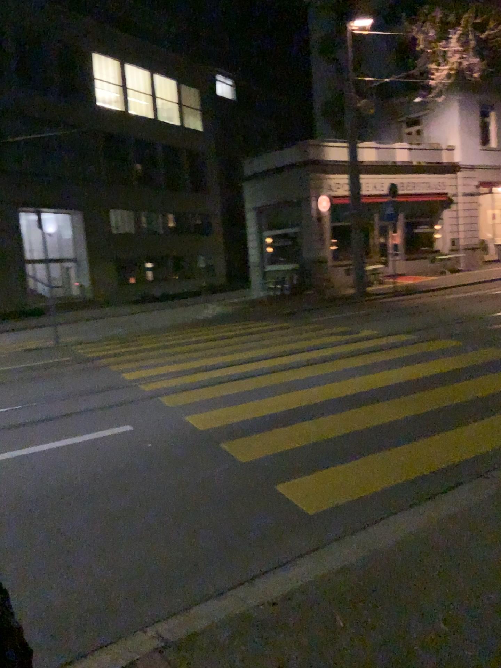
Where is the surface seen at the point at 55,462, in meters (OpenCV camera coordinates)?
(-1.71, 1.19, 4.90)

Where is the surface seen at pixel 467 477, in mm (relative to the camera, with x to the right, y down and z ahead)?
(1614, 1119, 4141)

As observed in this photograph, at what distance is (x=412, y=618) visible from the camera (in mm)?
2492

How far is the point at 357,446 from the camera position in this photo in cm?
484

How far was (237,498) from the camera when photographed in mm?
4066

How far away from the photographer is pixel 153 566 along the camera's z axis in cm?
327

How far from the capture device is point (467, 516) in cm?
351

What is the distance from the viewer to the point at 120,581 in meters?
3.12

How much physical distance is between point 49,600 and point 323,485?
2016 mm

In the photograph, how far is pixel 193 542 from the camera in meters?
3.50

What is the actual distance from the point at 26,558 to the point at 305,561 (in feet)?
5.58

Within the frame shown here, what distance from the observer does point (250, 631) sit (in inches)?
98.7

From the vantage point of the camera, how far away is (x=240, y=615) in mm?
2633

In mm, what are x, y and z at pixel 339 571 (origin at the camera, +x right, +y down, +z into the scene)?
(479, 1306, 2979)
